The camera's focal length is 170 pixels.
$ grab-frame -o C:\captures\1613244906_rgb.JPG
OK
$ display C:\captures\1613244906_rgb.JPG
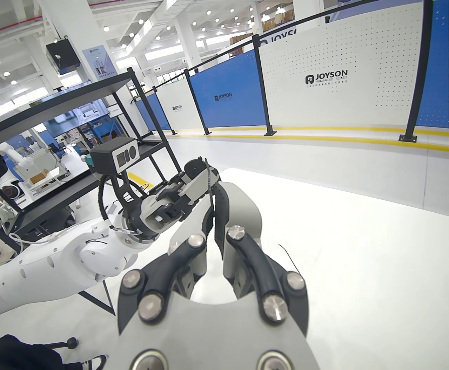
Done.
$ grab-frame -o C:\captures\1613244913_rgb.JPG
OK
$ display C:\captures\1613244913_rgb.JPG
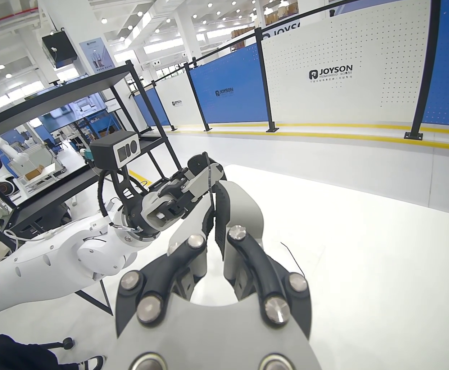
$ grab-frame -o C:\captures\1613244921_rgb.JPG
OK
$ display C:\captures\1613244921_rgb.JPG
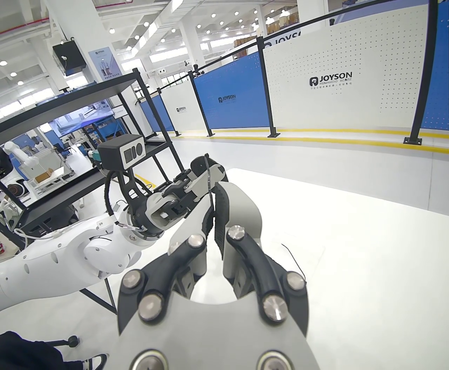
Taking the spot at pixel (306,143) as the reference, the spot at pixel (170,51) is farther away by 2.5 metres.
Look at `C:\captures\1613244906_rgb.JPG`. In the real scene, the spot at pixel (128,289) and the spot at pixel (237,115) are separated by 3.2 metres, point to point.
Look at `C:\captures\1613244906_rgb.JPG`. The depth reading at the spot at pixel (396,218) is 0.3 metres.
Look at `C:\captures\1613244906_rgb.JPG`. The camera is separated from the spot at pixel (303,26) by 1.8 metres.
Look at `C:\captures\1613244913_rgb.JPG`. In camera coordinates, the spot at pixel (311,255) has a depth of 0.4 metres.
